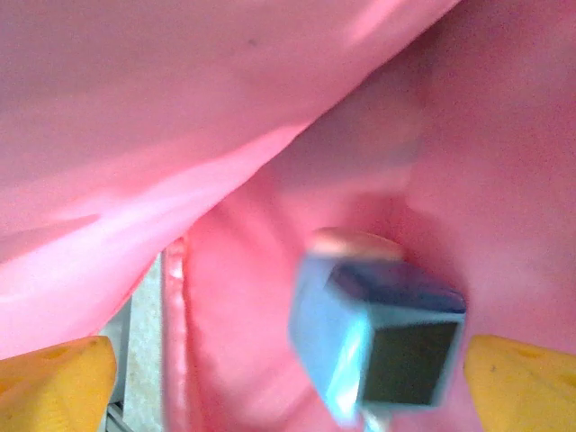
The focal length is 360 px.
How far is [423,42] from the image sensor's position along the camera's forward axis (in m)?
0.15

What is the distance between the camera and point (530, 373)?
71mm

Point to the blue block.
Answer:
(378,342)

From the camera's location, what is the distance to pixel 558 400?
0.209 feet

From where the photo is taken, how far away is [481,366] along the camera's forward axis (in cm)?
8.7

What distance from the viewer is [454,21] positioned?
0.14 metres

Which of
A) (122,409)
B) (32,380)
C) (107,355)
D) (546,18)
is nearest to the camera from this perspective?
(32,380)

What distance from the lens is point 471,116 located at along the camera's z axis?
0.472 feet

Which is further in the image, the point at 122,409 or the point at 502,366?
the point at 122,409

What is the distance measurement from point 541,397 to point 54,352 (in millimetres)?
104

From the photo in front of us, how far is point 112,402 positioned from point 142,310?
20.2 cm

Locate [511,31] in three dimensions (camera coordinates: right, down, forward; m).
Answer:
(0.084, -0.071, 0.132)

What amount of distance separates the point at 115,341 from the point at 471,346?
638mm

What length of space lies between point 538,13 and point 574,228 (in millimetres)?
78

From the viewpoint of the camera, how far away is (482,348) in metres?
0.09

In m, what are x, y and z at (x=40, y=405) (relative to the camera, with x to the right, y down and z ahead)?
(-0.047, 0.035, 0.067)

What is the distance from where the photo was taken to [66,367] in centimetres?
7.4
